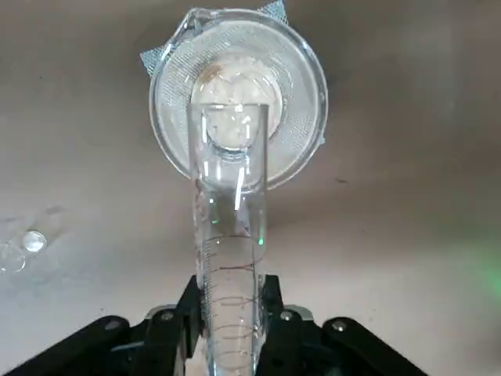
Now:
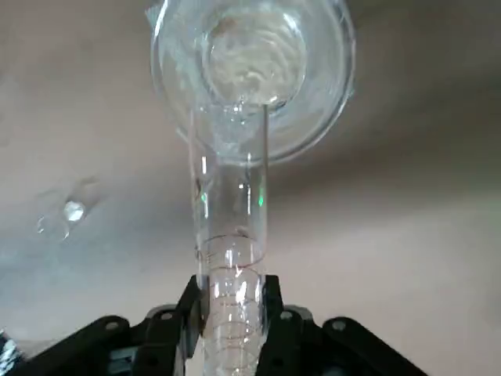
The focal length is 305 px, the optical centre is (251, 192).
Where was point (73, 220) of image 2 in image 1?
[31, 251]
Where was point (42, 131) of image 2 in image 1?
[11, 155]
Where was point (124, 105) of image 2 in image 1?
[103, 134]
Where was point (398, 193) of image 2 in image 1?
[366, 233]
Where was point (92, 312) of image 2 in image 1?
hidden
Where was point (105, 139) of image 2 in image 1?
[78, 167]
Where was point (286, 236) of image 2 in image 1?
hidden
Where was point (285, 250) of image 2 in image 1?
hidden
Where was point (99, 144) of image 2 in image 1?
[71, 172]
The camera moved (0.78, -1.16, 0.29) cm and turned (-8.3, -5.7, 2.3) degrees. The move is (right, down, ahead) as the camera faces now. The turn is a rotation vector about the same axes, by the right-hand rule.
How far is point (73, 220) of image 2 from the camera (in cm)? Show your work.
In image 1: (31, 251)
Lens distortion: small
Without the rotation = (31, 251) rotated by (8.3, 5.7, -2.3) degrees = (79, 211)
Shift in y = 211 − 220 = -9 px, too small to triangulate
Depth by eye ≈ 44.6 cm
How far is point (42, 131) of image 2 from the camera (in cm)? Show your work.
In image 1: (11, 155)
Lens distortion: small
Without the rotation = (11, 155) rotated by (8.3, 5.7, -2.3) degrees = (50, 122)
Shift in y = 122 − 131 = -9 px, too small to triangulate
Depth by eye ≈ 39.5 cm
